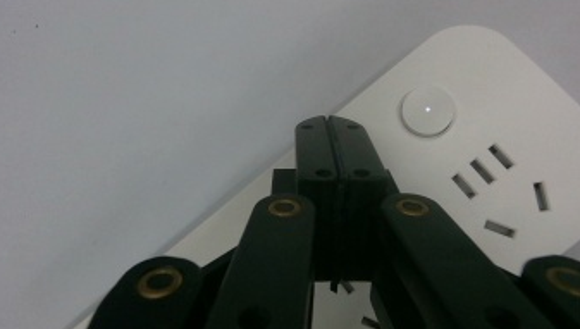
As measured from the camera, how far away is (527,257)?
0.316 feet

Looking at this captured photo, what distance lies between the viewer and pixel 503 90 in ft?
0.341

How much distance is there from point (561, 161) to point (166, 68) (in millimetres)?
147

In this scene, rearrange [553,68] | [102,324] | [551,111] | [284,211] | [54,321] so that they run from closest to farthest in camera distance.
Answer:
[102,324] < [284,211] < [551,111] < [553,68] < [54,321]

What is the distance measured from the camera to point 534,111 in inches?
3.99

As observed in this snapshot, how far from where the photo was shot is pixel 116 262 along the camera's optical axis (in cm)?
15.2

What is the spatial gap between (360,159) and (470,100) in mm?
44

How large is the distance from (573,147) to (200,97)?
13.0cm

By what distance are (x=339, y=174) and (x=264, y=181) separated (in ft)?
0.117

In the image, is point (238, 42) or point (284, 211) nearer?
point (284, 211)

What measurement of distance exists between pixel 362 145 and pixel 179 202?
0.088 m

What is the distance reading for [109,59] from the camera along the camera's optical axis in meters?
0.168

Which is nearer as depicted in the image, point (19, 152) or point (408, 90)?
point (408, 90)

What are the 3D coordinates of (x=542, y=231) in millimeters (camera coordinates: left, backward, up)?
(-67, -96, -18)

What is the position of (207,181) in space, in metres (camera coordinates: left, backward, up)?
(0.033, -0.150, -0.007)

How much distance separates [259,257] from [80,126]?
13.8 cm

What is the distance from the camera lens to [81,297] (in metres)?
0.153

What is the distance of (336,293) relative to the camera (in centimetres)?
10.4

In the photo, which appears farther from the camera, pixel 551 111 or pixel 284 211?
pixel 551 111

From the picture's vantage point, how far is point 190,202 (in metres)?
0.150

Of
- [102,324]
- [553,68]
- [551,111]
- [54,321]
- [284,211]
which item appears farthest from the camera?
[54,321]

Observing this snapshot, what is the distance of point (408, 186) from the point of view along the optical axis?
0.345 ft

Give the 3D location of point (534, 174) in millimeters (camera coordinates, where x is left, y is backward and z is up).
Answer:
(-66, -99, -3)
